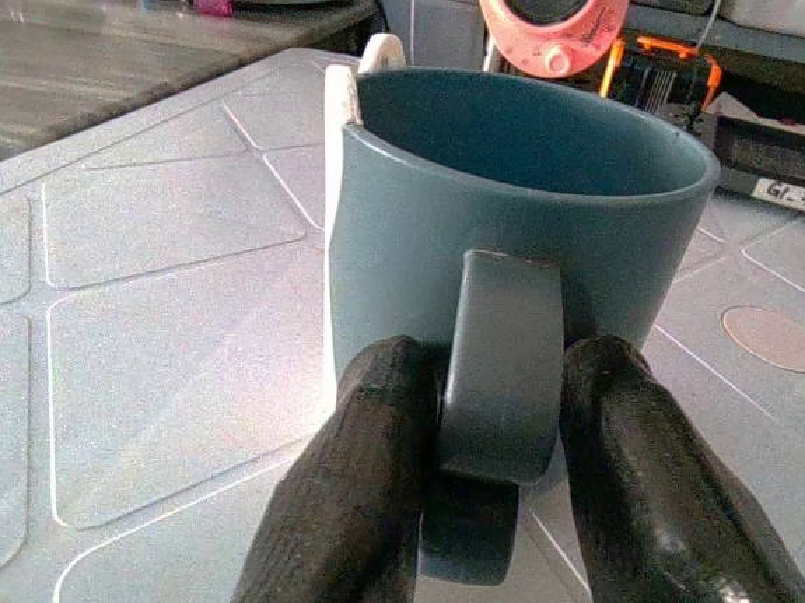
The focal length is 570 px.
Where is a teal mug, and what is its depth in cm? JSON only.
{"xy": [511, 216], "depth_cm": 8.5}
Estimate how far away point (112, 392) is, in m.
0.16
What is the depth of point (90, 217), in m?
0.24
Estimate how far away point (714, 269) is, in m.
0.28
